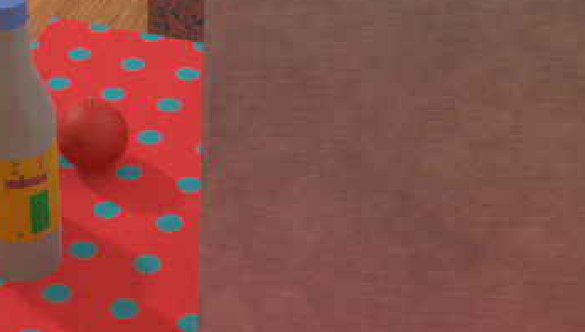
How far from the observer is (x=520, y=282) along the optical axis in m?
0.87

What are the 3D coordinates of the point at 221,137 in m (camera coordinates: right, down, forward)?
(-0.041, -0.016, 0.806)

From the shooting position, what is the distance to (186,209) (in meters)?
1.14

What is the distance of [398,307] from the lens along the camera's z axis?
88.4 cm

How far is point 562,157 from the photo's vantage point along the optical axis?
81.5 centimetres

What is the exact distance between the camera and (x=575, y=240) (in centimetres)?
85.1

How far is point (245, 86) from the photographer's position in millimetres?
786

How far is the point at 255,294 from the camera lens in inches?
34.54

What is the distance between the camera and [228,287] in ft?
2.87

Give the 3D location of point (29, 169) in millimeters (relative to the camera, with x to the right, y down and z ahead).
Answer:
(-188, 2, 1001)

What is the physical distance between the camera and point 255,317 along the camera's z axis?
2.917 feet
